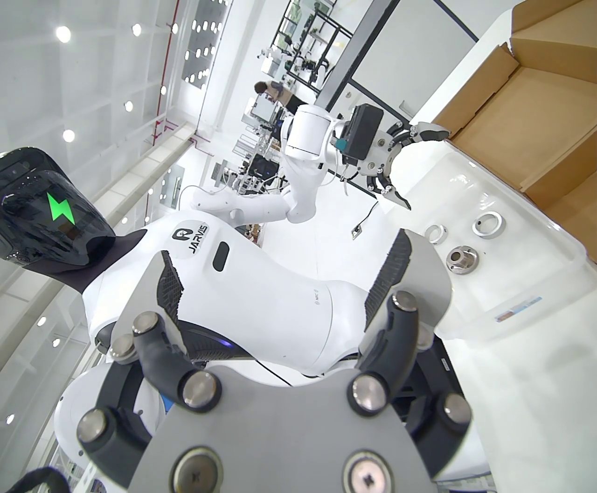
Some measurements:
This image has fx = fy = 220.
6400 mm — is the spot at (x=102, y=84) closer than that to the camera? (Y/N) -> Y.
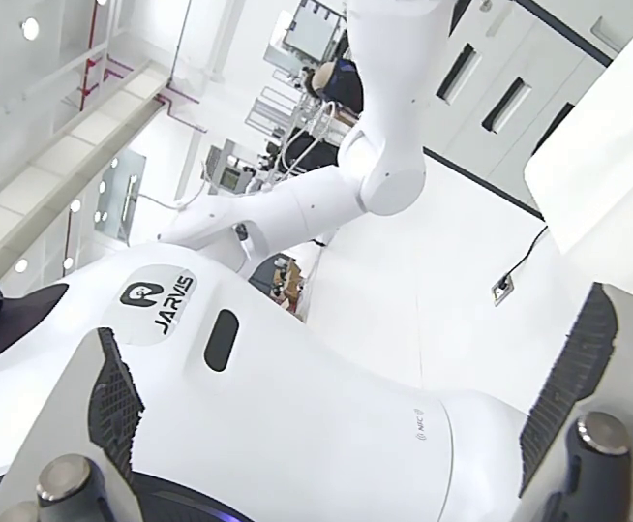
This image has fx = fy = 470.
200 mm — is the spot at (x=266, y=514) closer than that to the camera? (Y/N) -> N.
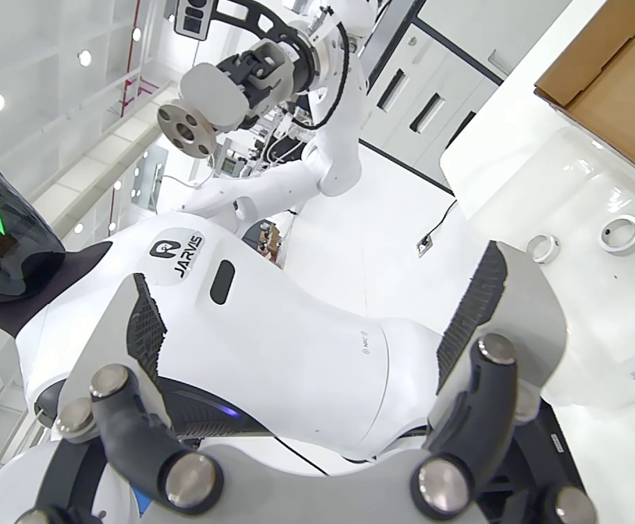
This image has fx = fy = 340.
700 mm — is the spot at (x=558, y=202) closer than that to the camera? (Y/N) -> Y.
